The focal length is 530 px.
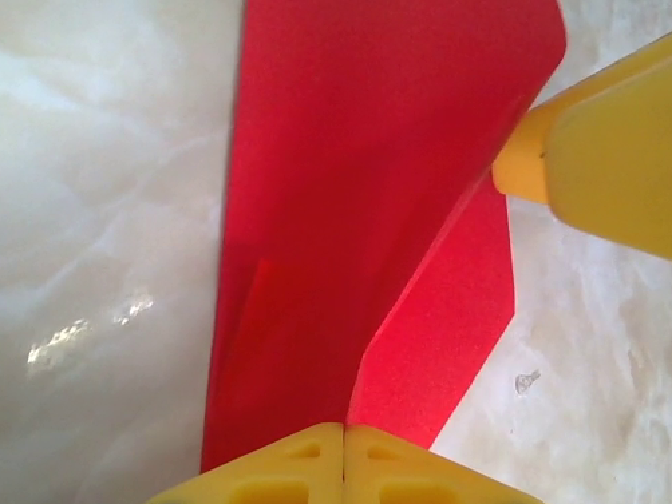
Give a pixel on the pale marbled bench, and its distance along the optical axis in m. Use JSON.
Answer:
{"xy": [42, 203], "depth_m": 0.090}

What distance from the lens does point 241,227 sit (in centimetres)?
11.2

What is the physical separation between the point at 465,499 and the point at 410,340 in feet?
0.232

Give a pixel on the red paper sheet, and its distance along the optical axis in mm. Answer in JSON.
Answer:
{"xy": [350, 163], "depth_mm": 133}

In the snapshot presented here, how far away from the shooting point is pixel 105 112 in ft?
0.326

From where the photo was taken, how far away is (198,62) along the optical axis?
0.373 feet

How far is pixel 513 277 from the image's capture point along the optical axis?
168 mm

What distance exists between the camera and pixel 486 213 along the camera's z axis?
16.5 centimetres

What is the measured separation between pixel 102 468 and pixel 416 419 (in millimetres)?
75

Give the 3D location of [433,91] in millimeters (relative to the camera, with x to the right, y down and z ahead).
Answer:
(28, -47, 155)

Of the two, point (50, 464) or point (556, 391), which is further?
point (556, 391)

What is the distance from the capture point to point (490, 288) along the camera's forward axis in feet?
0.524

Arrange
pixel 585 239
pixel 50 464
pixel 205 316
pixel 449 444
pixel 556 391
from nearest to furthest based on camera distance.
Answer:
pixel 50 464 → pixel 205 316 → pixel 449 444 → pixel 556 391 → pixel 585 239

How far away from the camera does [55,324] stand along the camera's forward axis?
0.087 metres

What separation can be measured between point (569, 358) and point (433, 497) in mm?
128

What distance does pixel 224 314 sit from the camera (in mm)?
106

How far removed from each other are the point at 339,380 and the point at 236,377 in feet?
0.084

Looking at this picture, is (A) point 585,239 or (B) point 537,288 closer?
(B) point 537,288

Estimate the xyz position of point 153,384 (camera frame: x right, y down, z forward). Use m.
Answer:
(-0.033, 0.024, 0.095)
